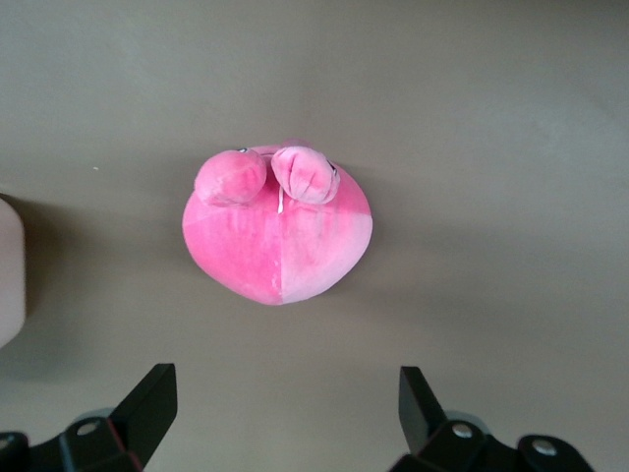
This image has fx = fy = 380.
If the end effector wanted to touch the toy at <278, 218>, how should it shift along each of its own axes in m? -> left: 0.020, up: 0.057 and forward: 0.161
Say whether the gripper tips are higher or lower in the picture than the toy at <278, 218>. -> lower
